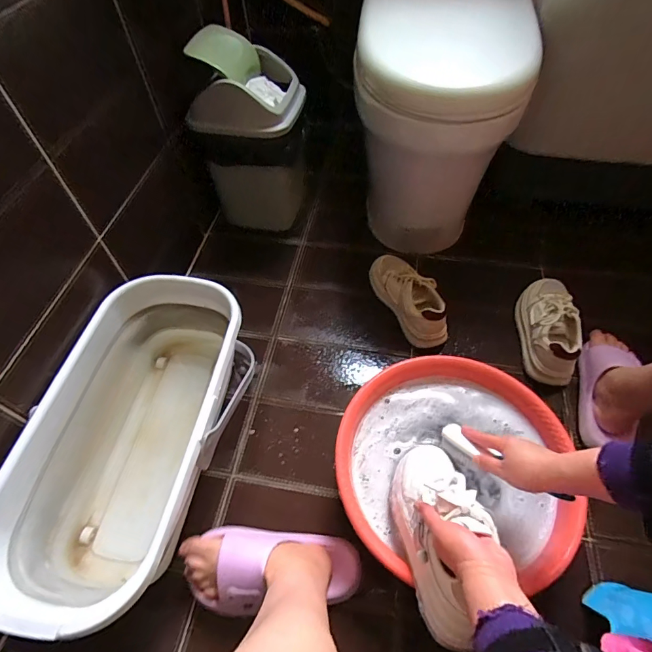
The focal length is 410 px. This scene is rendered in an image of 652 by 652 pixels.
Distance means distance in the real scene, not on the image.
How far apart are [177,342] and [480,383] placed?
592 mm

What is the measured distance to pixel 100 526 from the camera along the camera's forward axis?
25.73 inches

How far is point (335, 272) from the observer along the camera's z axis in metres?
1.08

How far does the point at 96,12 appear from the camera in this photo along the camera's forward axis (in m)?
0.71

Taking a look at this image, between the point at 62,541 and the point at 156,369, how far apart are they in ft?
1.05

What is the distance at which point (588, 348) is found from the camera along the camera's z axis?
83.7cm

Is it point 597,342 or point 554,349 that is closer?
point 554,349

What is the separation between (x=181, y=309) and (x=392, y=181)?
0.50 meters

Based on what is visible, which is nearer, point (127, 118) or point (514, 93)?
point (514, 93)

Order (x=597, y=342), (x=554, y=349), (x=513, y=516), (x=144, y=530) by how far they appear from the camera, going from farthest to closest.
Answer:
(x=597, y=342)
(x=554, y=349)
(x=144, y=530)
(x=513, y=516)

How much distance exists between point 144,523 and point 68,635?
0.23 meters

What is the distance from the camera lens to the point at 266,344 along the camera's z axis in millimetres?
899

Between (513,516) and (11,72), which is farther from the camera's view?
(11,72)

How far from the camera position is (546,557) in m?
0.56

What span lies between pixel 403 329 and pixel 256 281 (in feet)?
1.32

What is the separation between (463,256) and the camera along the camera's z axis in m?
1.02

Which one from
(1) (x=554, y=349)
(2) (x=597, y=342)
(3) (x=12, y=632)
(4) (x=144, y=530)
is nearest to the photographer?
(3) (x=12, y=632)

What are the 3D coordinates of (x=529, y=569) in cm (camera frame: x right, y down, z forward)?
(28.0, 33.4, 55.7)

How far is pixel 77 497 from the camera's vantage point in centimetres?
67.9

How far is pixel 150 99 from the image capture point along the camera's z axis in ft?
2.77

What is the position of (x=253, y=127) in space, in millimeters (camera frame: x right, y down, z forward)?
(-159, -433, 884)

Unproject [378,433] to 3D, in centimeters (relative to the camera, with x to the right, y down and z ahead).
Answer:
(8.8, 18.3, 69.0)

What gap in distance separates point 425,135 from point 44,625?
85.9cm
